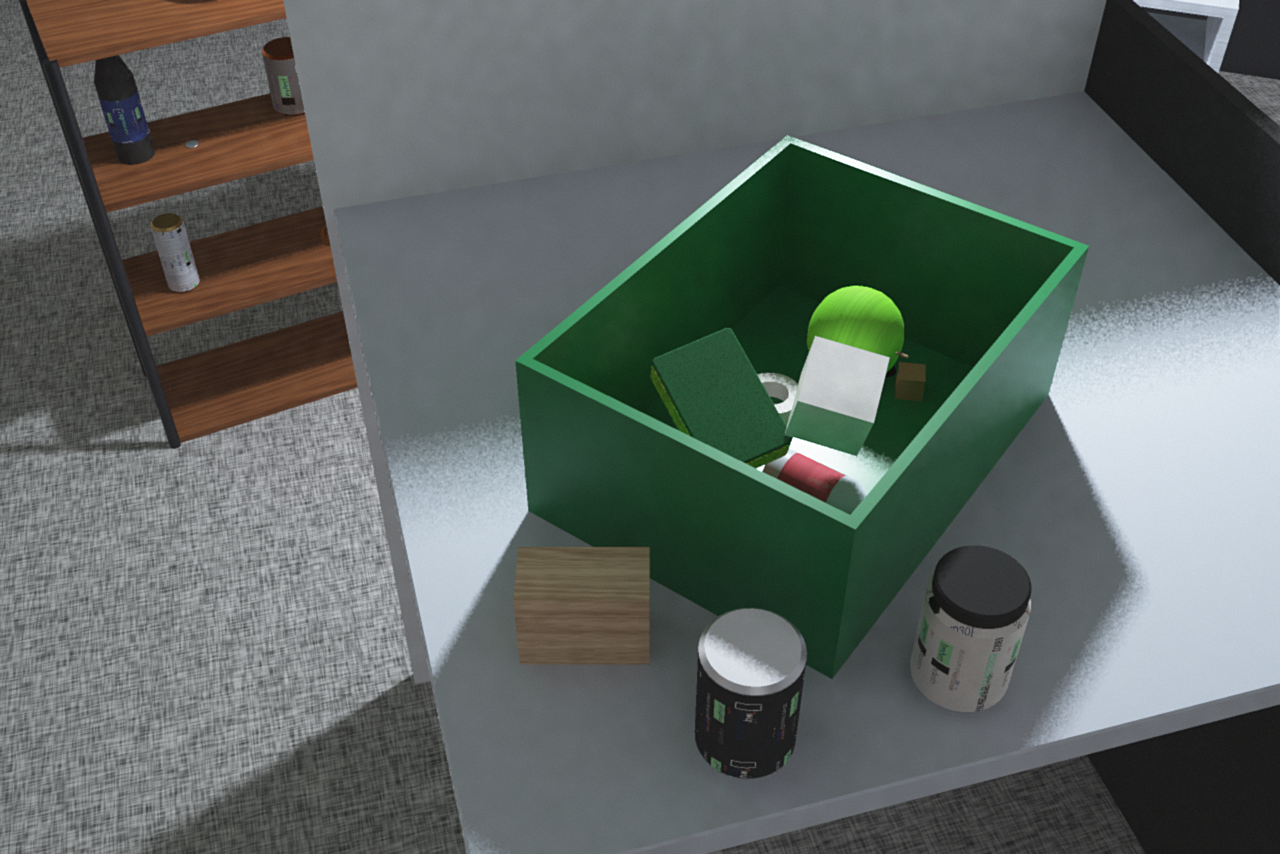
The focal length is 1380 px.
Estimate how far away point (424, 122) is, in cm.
147.0
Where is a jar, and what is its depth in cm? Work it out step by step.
Location: (971, 628)
Edges: (950, 709), (991, 548)
Apparent span = √((991 - 950)² + (709 - 548)²) = 166 px
Physical span ≈ 12.7 cm
Distance = focal length × physical span / apparent span = 1380 × 12.7 / 166 = 105.6 cm
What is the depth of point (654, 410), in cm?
126.9
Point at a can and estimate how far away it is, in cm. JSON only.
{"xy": [749, 692], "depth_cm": 91.7}
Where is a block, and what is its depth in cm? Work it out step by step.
Location: (837, 396)
Edges: (823, 446), (852, 347)
Apparent span = √((852 - 823)² + (446 - 347)²) = 103 px
Physical span ≈ 8.1 cm
Distance = focal length × physical span / apparent span = 1380 × 8.1 / 103 = 108.5 cm
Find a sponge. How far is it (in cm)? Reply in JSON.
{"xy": [721, 399], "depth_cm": 110.0}
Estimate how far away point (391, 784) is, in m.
1.980
